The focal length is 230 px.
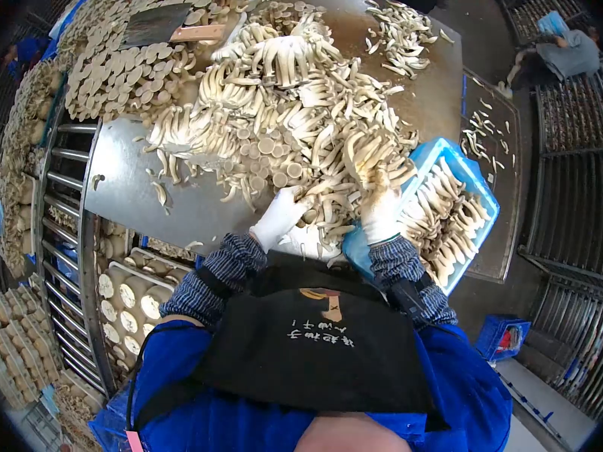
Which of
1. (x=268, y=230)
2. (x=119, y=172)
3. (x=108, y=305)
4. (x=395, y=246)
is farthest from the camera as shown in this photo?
(x=108, y=305)

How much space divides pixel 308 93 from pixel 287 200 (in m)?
0.299

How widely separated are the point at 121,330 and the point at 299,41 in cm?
129.8

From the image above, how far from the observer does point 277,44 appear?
0.376 metres

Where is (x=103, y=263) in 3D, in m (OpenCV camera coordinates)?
(-1.165, 0.222, 0.966)

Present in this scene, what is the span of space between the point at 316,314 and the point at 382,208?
0.703 ft

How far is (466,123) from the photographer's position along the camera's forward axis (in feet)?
2.407

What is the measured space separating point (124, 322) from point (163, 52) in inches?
41.68

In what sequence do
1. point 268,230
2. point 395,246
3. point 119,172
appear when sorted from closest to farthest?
point 395,246 → point 268,230 → point 119,172

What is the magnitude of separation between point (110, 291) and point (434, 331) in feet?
3.847

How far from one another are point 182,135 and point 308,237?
41.8 centimetres

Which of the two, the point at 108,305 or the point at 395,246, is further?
the point at 108,305

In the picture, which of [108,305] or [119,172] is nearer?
[119,172]

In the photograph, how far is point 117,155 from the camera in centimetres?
59.4

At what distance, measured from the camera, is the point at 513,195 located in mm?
749

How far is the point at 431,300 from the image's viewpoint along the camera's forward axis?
0.346m

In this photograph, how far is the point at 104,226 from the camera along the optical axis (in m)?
0.897

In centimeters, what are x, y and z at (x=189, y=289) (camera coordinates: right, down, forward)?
(-19.7, 11.1, 36.0)

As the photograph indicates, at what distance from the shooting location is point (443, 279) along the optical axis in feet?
1.710

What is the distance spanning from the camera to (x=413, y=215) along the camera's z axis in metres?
0.515

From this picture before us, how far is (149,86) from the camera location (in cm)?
32.5

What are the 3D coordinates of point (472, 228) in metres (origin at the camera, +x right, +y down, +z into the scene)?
(0.491, 0.007, 0.533)

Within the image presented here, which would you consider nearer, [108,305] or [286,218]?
[286,218]
